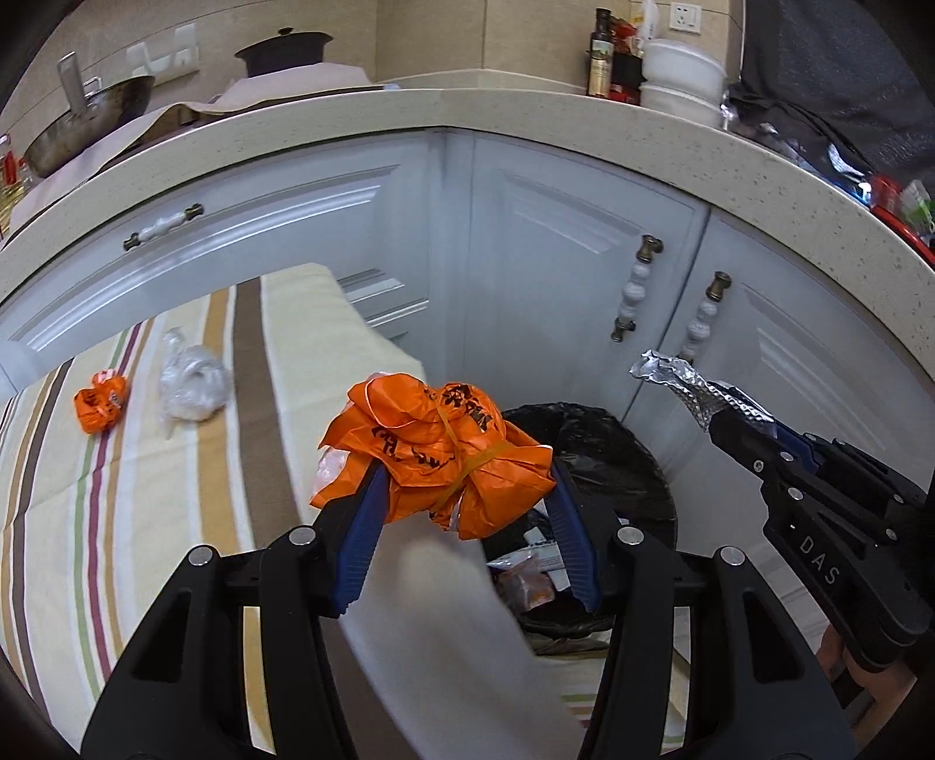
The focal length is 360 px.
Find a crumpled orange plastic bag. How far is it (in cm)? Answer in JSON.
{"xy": [445, 453], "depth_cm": 10.6}
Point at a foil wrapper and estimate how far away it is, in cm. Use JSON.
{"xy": [684, 383], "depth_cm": 15.5}
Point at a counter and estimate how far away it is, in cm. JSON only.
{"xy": [468, 111], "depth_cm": 37.3}
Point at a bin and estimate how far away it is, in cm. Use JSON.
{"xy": [620, 468], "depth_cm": 42.4}
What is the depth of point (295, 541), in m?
0.07
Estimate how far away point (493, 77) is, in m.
0.47
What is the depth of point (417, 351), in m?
0.72
